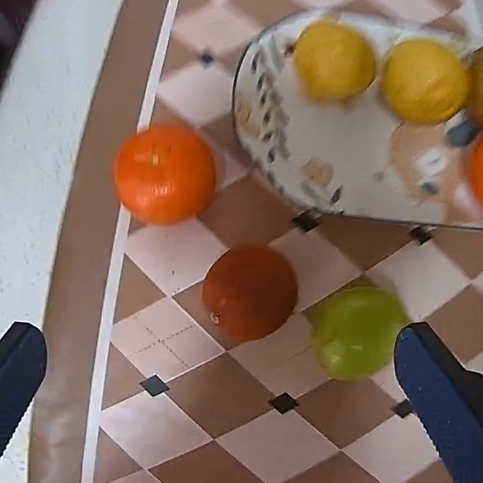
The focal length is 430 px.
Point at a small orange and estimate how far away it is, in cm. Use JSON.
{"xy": [165, 167], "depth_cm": 24.9}
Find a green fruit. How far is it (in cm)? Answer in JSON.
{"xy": [358, 324], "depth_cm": 22.0}
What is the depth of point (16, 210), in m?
0.298
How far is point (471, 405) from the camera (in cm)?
6.8
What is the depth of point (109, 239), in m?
0.288
